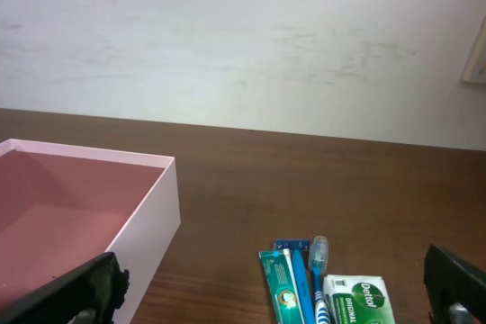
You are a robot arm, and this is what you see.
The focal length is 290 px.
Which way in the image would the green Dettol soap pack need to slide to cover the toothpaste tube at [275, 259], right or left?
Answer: left
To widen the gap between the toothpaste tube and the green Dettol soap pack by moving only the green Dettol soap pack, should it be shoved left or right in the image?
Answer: right
